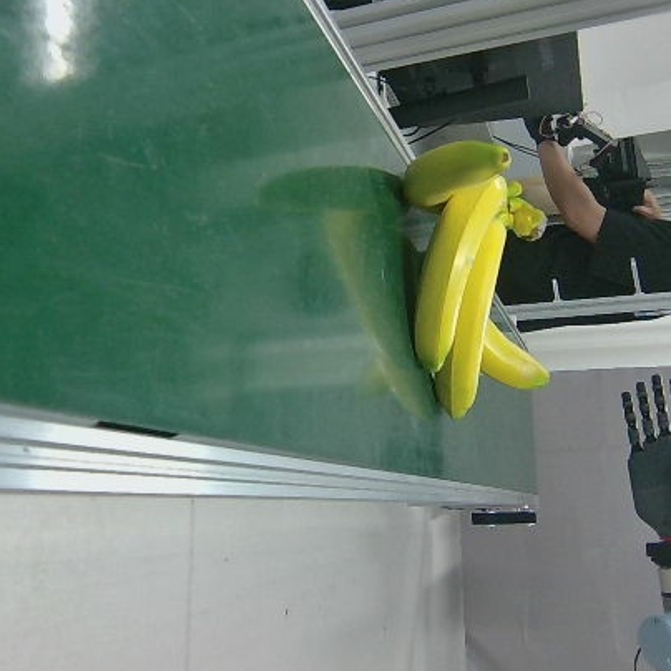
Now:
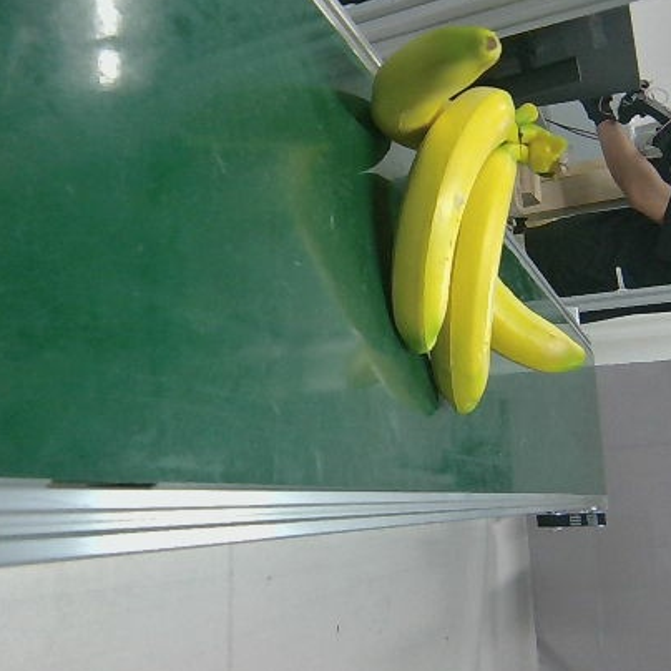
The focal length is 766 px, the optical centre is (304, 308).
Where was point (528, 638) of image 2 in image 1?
[459, 633]
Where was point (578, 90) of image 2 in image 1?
[525, 109]
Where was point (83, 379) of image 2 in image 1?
[124, 334]
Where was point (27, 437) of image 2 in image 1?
[81, 381]
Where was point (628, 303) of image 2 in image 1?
[562, 313]
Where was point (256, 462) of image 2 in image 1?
[254, 426]
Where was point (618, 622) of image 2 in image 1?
[544, 617]
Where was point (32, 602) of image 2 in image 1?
[9, 568]
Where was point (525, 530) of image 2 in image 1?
[458, 529]
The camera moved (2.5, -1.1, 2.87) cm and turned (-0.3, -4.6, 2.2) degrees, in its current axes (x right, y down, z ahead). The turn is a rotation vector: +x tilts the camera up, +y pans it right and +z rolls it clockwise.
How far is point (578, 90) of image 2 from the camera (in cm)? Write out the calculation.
In image 1: (525, 109)
Lens distortion: small
Without the rotation = (525, 109) rotated by (0.3, 4.6, -2.2) degrees = (585, 90)
Shift in x = 585 - 578 = 7 px, too small to triangulate
Estimated depth ~ 125.6 cm
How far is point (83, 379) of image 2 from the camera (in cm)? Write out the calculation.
In image 1: (124, 334)
Lens distortion: small
Without the rotation = (124, 334) rotated by (0.3, 4.6, -2.2) degrees = (189, 335)
Shift in x = 189 - 83 = 106 px
Pixels from centre = 189 - 304 = -115 px
Depth = (focal length * move right - pixels from centre * move ahead) / shift = (766 * 2.5 - (-115) * 2.87) / 106 = (1915 - (-330.05)) / 106 = 2245.05 / 106 = 21.2 cm
